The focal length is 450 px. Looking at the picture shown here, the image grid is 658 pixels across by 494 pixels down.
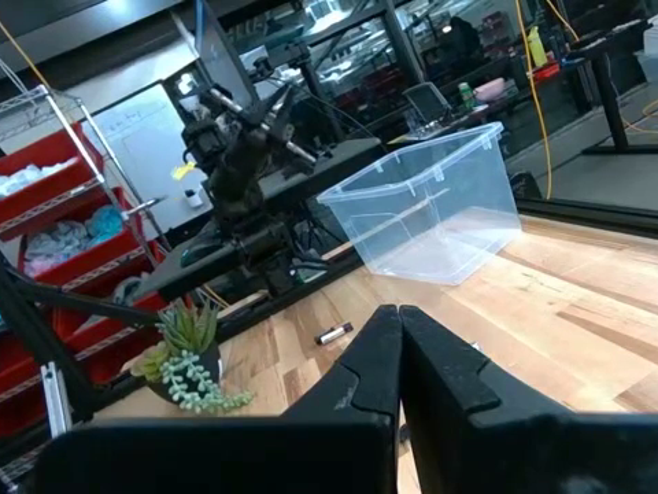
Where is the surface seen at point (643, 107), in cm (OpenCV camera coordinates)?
(263.3, -116.6, 353.4)

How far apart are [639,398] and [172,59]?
3466 millimetres

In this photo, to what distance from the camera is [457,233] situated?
528 millimetres

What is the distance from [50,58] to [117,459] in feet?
12.12

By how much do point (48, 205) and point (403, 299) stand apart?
99.52 inches

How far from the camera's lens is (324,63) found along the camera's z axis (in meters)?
3.46

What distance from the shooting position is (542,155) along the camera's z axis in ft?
11.91

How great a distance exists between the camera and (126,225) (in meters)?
2.58

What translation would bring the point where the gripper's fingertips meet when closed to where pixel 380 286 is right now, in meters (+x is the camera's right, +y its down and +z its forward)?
(0.059, 0.039, 0.552)

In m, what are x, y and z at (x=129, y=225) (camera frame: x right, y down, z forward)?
(-1.117, -0.119, 2.586)

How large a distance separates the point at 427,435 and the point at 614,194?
120.33 inches

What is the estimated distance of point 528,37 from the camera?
310.4cm

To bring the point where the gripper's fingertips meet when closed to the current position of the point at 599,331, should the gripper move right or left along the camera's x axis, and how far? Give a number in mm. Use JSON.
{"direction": "right", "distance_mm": 205}

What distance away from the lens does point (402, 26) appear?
11.175ft

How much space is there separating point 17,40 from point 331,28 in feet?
6.80

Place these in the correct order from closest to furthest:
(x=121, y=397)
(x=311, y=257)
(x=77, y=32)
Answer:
(x=121, y=397)
(x=311, y=257)
(x=77, y=32)

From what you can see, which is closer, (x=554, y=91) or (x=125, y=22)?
(x=125, y=22)

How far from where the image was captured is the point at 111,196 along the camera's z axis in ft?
8.46

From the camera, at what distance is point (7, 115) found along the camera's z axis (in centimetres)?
287.2

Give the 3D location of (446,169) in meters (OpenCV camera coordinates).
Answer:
(0.134, -0.089, 0.502)

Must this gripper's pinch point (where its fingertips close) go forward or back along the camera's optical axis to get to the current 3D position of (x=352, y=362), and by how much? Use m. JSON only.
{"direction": "back", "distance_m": 0.034}

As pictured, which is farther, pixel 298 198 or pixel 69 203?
pixel 69 203

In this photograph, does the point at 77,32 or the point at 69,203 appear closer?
the point at 69,203

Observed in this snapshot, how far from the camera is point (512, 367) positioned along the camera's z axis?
1.197 ft

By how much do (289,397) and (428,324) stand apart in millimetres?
433

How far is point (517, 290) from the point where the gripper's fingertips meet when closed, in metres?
0.40

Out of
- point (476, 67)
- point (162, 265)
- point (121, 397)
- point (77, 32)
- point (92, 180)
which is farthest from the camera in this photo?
point (476, 67)
